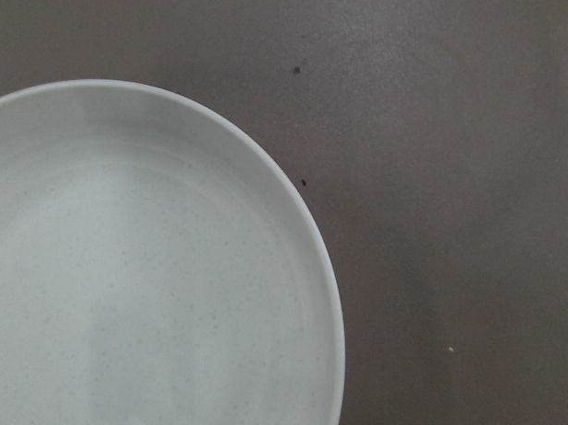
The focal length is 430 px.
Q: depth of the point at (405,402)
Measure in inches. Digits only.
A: 6
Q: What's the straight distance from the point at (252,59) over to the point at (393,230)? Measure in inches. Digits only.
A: 4
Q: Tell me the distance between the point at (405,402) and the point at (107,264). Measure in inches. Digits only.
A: 5
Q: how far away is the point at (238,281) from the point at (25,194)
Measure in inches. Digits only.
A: 4
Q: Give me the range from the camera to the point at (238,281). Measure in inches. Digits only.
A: 7
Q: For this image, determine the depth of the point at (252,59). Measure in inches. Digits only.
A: 7
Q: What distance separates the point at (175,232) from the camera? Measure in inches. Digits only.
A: 7
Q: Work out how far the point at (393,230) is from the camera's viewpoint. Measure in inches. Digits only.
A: 7
